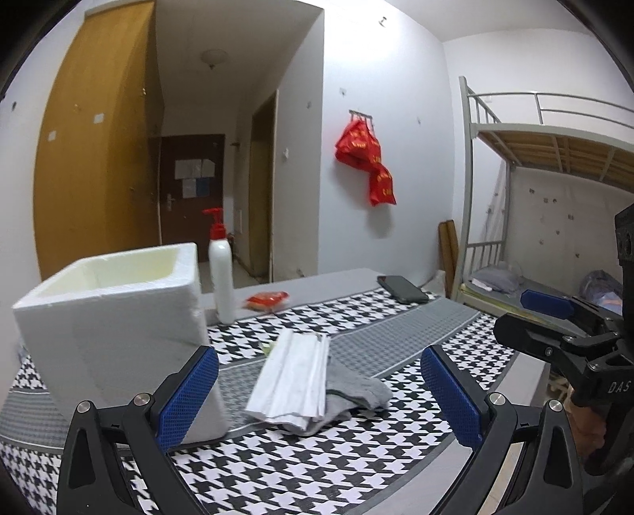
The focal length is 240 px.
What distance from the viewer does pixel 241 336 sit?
0.38 metres

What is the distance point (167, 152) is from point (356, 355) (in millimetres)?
3972

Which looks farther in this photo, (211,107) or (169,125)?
(211,107)

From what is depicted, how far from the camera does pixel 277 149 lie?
1913mm

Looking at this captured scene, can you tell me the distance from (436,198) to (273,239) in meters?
1.59

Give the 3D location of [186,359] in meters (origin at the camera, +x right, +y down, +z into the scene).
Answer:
(-0.097, 0.061, 0.152)

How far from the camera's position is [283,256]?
2062 millimetres

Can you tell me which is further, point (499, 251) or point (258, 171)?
point (258, 171)

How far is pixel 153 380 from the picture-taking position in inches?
5.58

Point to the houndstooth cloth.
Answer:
[301,468]

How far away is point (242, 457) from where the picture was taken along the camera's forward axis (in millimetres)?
170

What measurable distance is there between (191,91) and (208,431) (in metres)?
3.82

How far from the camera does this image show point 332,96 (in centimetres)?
126.7

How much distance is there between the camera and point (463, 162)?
78.24 inches

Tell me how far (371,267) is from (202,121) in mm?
3435

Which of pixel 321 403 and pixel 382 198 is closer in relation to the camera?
pixel 321 403

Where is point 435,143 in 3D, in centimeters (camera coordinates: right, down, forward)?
(108.9, -124.1, 185.1)

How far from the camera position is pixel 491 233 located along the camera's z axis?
6.182 feet
